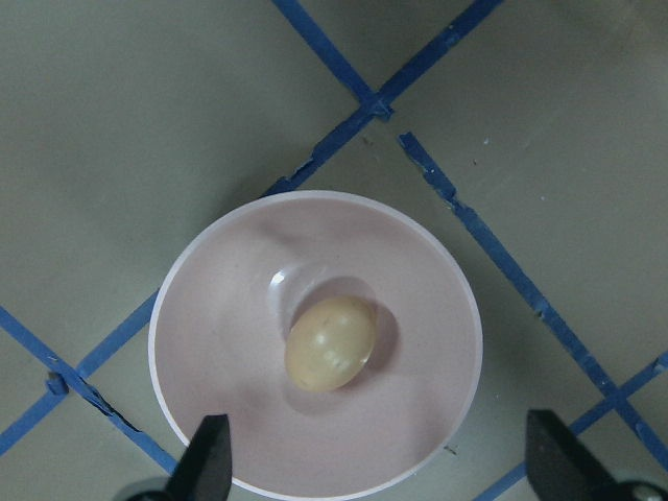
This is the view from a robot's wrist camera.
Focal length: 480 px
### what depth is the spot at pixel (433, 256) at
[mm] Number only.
221

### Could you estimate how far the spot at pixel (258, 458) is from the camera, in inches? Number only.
9.5

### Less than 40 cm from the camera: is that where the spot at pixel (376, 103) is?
Yes.

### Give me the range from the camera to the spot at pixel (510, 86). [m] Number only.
0.257

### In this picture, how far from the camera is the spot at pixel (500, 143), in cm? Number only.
26.4

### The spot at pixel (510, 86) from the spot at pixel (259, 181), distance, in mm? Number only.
144

